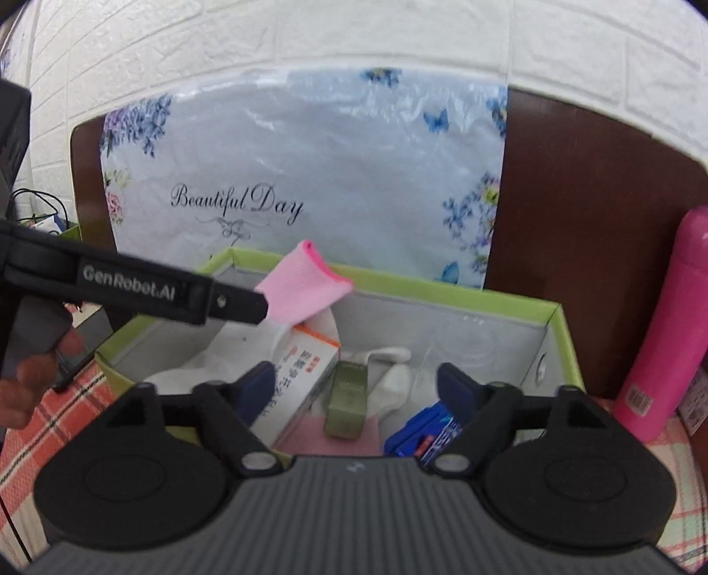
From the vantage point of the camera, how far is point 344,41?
0.216 metres

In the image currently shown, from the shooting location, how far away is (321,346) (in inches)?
8.94

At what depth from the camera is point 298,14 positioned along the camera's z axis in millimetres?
212

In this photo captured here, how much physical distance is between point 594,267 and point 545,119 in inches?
4.67

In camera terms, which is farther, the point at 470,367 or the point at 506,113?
the point at 470,367

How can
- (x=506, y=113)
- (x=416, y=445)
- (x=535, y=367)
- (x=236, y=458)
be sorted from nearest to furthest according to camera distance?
(x=236, y=458) → (x=416, y=445) → (x=506, y=113) → (x=535, y=367)

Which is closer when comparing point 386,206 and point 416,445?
point 416,445

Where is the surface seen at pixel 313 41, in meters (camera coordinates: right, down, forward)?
(-0.036, -0.211, 0.222)

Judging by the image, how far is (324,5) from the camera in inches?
7.98

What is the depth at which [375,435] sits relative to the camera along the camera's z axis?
0.196m

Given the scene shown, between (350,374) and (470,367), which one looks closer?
(350,374)

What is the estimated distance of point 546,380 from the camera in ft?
0.623

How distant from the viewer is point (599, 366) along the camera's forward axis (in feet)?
0.771

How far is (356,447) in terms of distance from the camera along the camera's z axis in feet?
0.612

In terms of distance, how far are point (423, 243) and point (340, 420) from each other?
14.3 cm

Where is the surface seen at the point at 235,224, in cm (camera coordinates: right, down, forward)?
(-11.7, -6.2, 30.2)

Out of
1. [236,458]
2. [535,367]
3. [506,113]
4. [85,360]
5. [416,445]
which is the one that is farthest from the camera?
[85,360]

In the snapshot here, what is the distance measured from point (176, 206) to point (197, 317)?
27.8cm

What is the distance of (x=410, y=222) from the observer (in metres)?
0.245

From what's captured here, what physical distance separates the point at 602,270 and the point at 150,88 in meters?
0.508

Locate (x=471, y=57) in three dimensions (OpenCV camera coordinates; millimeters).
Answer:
(87, -175, 193)

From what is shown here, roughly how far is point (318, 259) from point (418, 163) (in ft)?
0.339

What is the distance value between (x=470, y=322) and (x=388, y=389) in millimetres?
79
